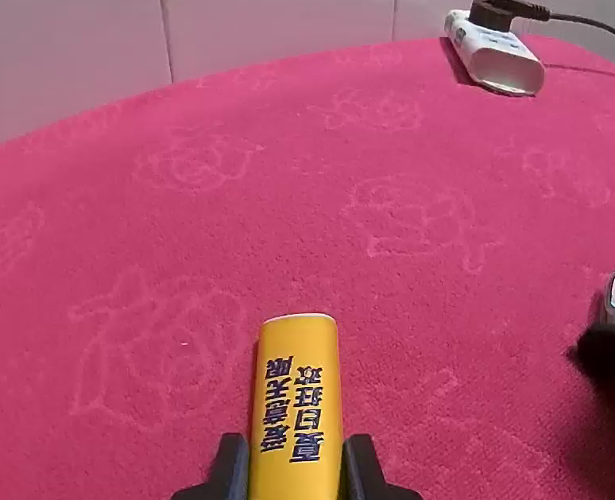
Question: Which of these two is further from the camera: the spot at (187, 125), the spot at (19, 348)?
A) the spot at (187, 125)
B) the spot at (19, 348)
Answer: A

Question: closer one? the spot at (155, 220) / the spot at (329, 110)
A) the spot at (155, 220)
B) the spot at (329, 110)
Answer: A

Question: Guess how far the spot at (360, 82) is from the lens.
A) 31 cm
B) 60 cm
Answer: A

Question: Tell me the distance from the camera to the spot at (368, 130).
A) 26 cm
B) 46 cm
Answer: A

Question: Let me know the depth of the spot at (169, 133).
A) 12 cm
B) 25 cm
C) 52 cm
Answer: B

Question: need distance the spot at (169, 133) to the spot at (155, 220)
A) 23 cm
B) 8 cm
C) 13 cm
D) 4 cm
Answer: B

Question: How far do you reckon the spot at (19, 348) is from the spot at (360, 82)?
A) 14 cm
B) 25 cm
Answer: B

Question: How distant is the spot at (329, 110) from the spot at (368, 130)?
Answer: 3 cm

